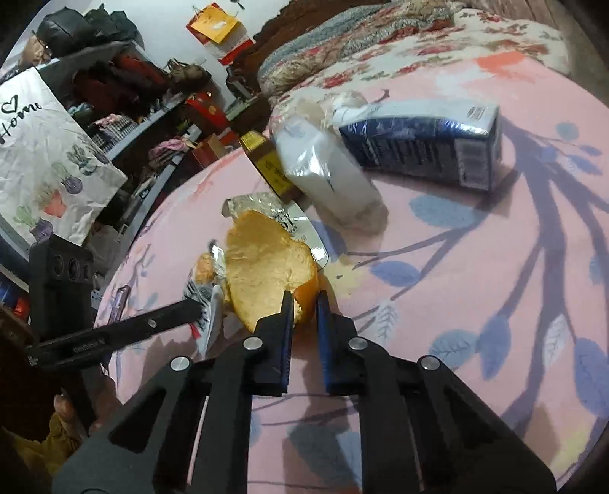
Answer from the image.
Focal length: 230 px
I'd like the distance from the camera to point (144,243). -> 0.494 m
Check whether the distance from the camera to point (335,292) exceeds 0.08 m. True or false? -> true
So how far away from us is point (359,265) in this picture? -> 0.141 m
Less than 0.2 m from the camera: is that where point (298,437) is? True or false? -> true
